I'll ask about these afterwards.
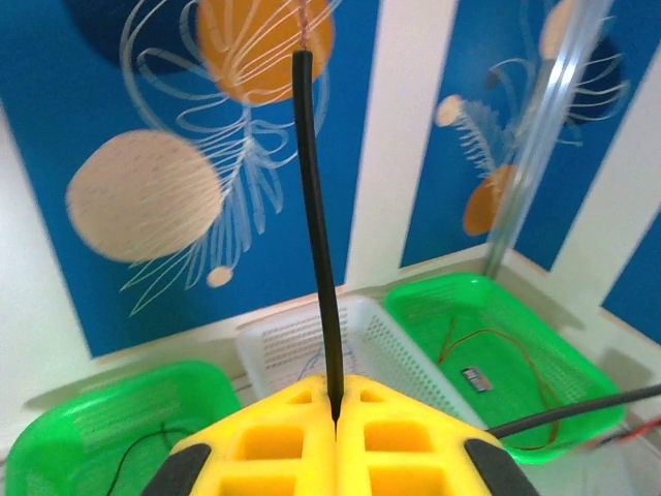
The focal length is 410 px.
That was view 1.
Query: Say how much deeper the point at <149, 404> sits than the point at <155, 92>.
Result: approx. 6.5 in
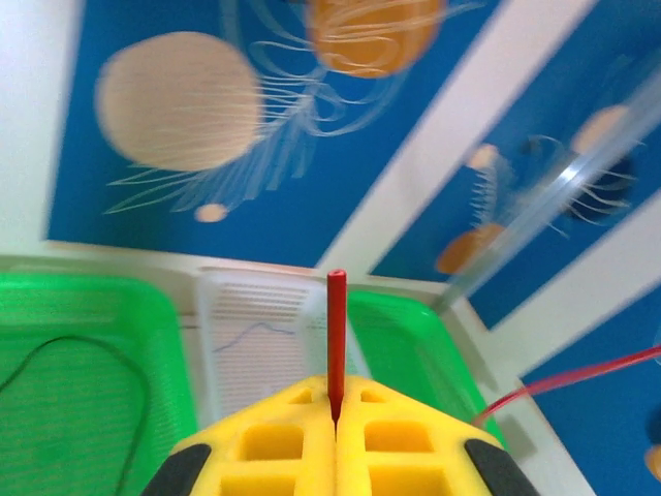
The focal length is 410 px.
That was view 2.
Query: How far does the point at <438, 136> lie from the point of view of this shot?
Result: approx. 24.0 in
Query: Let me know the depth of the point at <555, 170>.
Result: approx. 30.6 in
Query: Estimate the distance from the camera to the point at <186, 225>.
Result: approx. 22.5 in
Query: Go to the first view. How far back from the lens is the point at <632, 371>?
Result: approx. 28.9 in
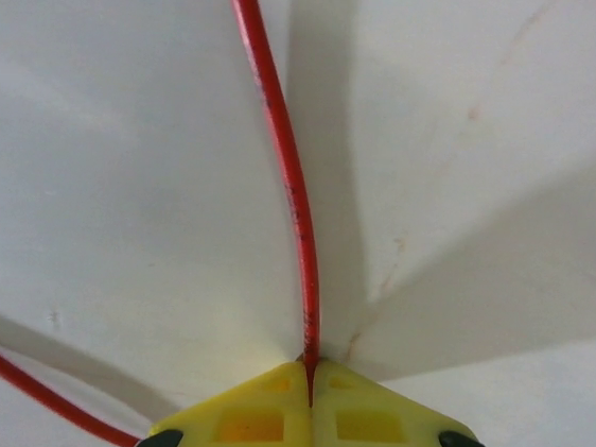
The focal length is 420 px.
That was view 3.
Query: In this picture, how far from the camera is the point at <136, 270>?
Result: approx. 3.0 in
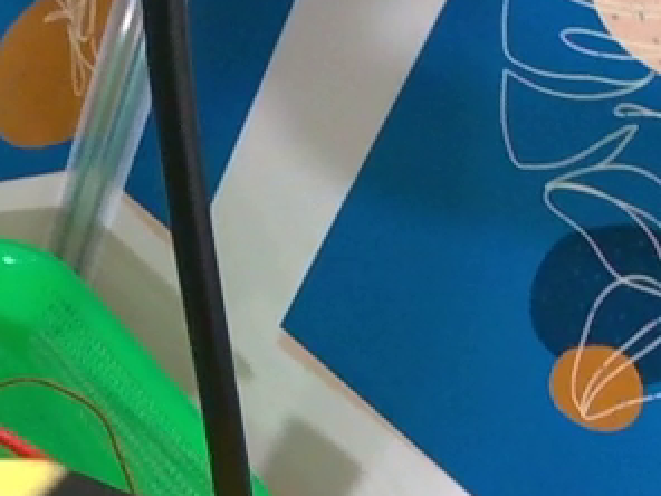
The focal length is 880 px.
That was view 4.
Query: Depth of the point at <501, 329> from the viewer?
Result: approx. 24.9 in
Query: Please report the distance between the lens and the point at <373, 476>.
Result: approx. 28.1 in
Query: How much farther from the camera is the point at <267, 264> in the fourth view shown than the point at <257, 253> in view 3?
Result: 26.2 in
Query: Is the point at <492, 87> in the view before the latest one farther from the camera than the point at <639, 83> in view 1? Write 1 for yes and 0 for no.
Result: 0
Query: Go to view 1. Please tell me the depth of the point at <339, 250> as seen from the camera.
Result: approx. 27.4 in
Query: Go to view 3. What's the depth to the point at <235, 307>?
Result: approx. 3.2 in
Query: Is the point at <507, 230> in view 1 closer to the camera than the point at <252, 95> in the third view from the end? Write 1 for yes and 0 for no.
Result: 0
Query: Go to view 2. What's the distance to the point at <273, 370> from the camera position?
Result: approx. 27.2 in
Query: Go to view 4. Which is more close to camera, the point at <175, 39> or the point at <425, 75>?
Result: the point at <175, 39>
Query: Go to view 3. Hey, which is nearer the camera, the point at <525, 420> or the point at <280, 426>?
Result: the point at <280, 426>
